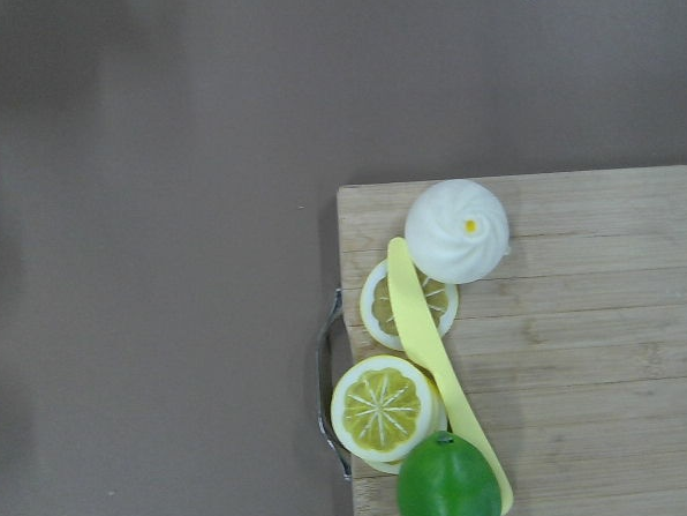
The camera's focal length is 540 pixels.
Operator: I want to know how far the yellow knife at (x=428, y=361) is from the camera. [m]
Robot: Estimated at 0.313 m.
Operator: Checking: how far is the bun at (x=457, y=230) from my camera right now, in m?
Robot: Maybe 0.288 m.
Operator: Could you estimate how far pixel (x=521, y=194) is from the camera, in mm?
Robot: Looks like 331 mm.
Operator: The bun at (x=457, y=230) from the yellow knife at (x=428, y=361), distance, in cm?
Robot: 8.1 cm or so.
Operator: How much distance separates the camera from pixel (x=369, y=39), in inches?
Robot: Approximately 13.7 in.
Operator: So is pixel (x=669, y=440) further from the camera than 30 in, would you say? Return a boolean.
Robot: false
